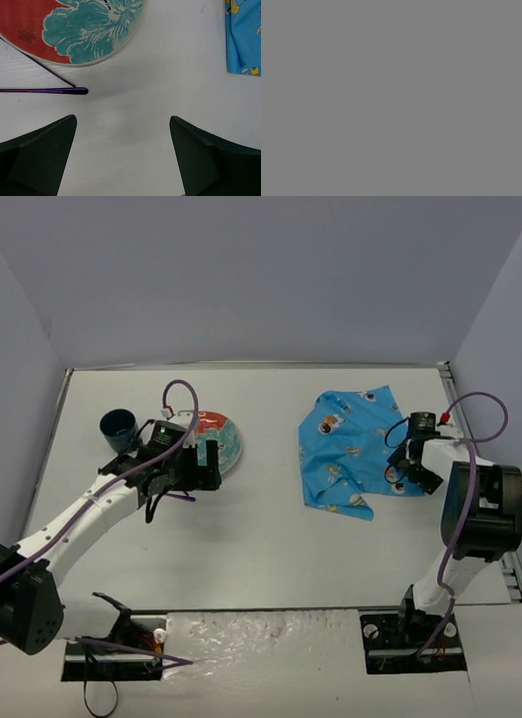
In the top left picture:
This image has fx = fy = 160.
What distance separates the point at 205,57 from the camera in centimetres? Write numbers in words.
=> twenty-nine centimetres
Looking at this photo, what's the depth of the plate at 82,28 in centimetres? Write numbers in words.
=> twenty-two centimetres
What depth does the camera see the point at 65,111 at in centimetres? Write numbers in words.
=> twenty-five centimetres
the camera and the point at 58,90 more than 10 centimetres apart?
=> yes
